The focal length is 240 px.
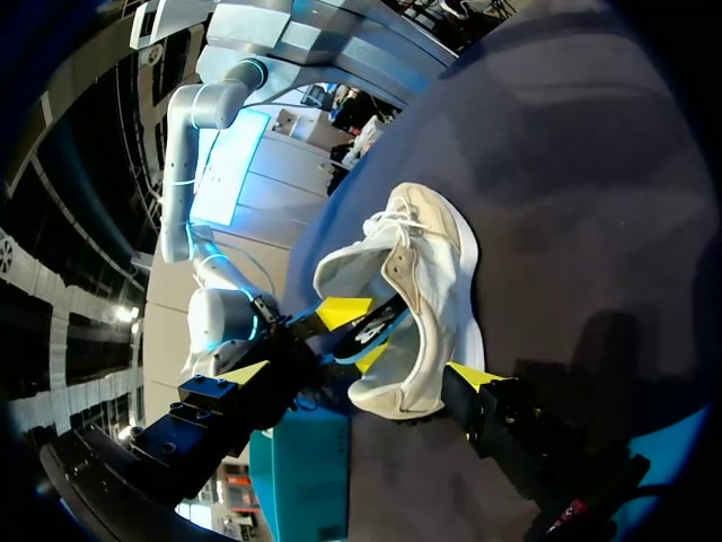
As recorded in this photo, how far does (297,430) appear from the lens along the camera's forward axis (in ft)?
1.035

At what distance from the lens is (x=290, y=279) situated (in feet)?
3.295

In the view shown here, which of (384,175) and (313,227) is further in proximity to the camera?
(313,227)

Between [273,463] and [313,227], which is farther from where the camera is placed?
[313,227]

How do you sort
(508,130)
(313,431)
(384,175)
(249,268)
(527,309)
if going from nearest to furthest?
(527,309)
(508,130)
(313,431)
(384,175)
(249,268)

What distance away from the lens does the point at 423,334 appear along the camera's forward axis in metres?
0.178

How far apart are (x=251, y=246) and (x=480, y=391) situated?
2333 mm

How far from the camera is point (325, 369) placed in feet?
0.703

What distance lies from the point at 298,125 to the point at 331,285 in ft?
11.020

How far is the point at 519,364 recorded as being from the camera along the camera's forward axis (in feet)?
0.551

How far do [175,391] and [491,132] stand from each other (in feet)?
8.839

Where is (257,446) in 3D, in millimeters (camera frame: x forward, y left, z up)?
(535, 303, -508)

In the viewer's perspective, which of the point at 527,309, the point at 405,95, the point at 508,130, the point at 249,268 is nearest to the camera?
the point at 527,309

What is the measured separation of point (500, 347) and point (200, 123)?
2.247 feet

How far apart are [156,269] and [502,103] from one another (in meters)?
2.482

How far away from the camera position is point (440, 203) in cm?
25.1

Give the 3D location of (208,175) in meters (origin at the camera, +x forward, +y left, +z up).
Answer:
(1.572, 1.257, 0.844)

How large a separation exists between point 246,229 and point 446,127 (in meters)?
2.172

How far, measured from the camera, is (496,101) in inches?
8.99

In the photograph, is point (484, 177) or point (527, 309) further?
point (484, 177)

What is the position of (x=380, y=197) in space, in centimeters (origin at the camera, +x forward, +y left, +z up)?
(46.5, -4.5, 16.2)

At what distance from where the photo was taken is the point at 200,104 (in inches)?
13.56

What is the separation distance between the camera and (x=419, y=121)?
396 mm
